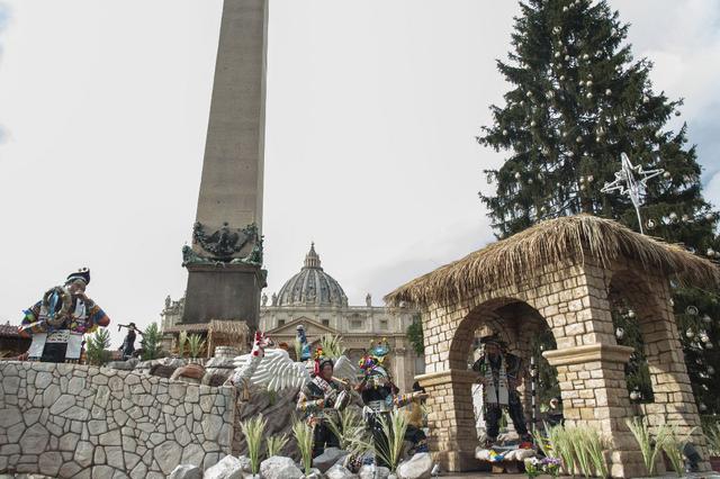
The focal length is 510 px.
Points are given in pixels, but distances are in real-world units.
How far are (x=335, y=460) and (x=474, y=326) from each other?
410 cm

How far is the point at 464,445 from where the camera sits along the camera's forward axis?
884 centimetres

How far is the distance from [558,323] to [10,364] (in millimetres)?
7828

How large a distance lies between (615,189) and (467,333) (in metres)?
8.24

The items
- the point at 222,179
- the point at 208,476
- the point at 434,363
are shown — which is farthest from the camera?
the point at 222,179

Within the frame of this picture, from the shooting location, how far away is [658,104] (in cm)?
1581

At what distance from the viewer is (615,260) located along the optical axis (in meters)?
8.10

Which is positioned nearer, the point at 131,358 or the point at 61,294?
the point at 61,294

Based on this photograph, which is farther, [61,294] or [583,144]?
[583,144]

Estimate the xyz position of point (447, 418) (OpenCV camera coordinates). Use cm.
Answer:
(156, 322, 922)

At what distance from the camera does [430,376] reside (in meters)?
9.61

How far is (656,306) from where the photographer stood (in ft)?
28.3

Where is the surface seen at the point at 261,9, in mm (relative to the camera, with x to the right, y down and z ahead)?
(-3313, -7744, 17312)

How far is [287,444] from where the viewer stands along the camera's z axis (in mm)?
8742

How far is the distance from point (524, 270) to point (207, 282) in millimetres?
9048

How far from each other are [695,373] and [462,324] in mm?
7359

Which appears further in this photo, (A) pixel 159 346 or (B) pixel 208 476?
(A) pixel 159 346

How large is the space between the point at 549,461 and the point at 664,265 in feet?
14.7

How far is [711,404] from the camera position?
12.3 m

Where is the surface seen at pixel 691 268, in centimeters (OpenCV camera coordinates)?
(547, 47, 848)

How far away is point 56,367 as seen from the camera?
281 inches

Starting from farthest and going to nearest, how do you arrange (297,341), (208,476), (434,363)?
1. (297,341)
2. (434,363)
3. (208,476)

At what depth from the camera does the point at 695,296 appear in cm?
1280
